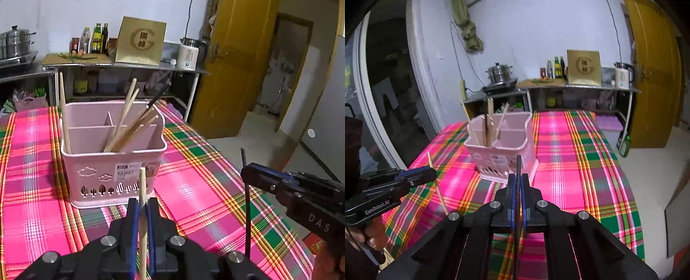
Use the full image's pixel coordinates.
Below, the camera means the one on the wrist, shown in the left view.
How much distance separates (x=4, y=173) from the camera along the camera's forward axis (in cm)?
25.2

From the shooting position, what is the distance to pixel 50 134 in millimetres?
390

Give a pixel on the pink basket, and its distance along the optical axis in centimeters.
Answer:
[113,155], 22.9 centimeters

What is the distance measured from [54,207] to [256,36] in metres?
1.975

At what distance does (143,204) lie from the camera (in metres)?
0.113

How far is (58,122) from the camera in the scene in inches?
17.23

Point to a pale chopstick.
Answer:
(143, 250)

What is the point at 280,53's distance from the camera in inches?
118.48

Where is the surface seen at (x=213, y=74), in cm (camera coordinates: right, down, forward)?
(35.6, -55.7, 151.3)

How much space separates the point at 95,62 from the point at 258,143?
207.7cm

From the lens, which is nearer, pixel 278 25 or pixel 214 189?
pixel 214 189

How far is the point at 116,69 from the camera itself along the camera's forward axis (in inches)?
55.16

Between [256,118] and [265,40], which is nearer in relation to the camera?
[265,40]

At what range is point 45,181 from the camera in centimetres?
27.5

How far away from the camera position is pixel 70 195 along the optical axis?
264mm

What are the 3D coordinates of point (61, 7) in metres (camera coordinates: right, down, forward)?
(-0.762, -1.028, 0.983)

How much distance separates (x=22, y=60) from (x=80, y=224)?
1077mm

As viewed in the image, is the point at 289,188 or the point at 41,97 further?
the point at 41,97

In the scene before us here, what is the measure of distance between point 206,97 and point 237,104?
1.616 ft
